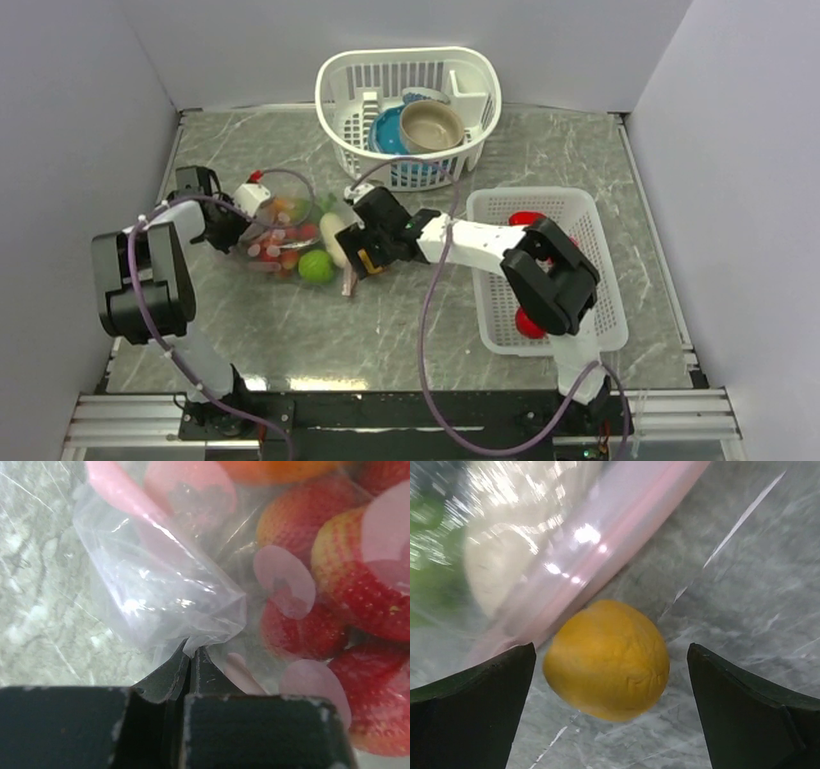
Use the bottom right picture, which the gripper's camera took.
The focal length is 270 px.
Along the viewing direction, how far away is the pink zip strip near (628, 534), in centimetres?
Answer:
15.7
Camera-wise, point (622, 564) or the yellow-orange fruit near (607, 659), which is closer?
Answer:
yellow-orange fruit near (607, 659)
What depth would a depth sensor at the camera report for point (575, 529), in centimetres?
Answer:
16.0
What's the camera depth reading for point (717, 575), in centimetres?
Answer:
15.8
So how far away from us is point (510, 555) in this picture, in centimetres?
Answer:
16.6
